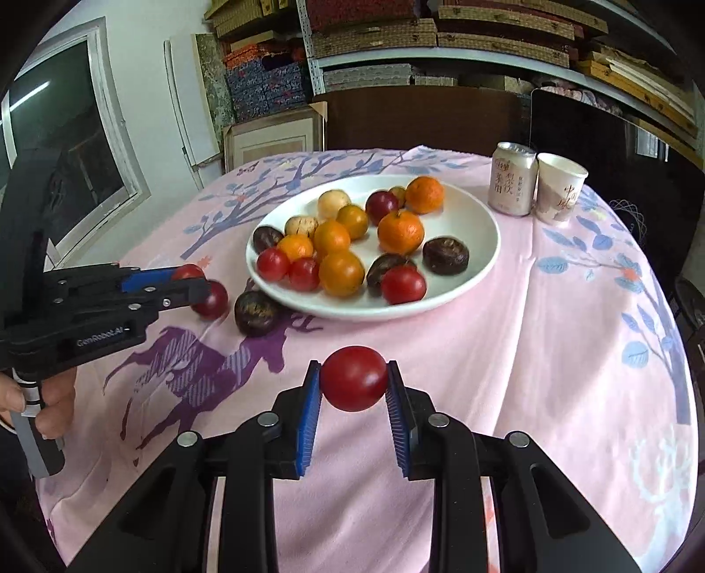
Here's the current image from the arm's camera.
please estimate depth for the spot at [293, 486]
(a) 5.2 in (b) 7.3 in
a
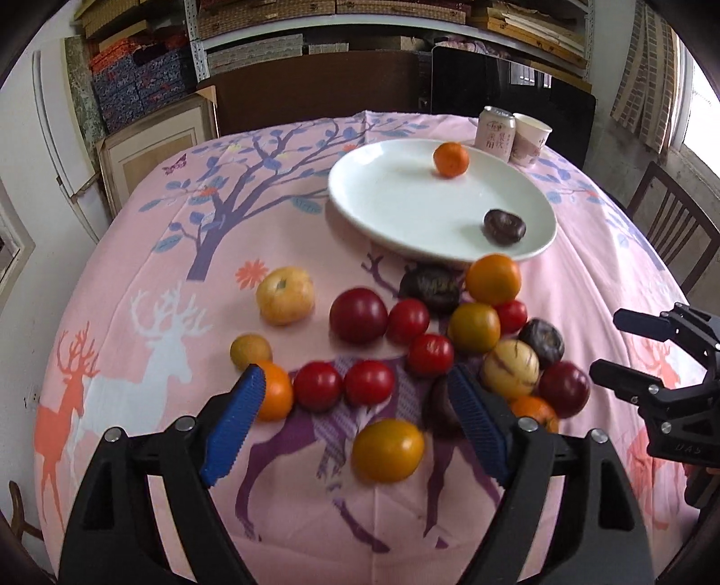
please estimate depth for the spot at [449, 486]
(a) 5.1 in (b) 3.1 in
a
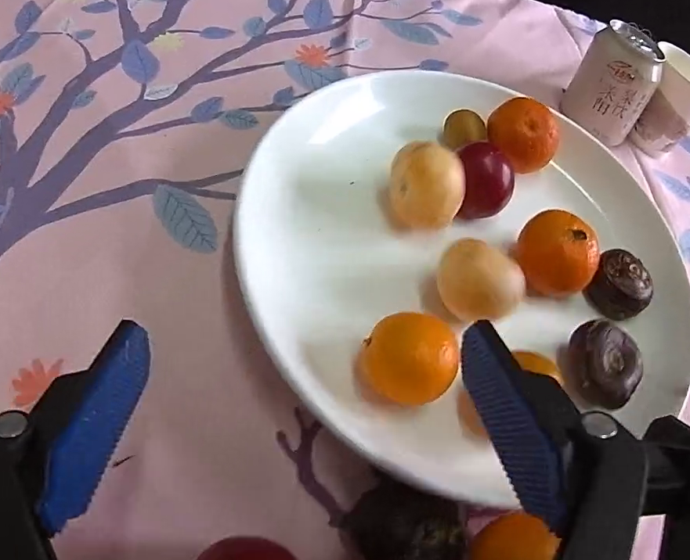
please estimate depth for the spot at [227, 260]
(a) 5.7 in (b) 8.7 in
b
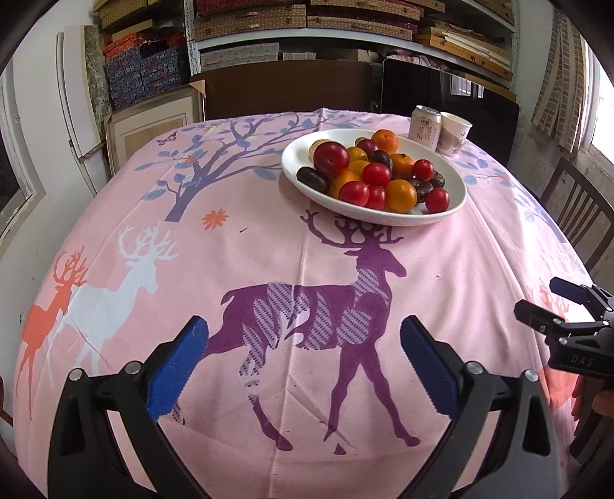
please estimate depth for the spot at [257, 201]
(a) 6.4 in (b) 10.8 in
b
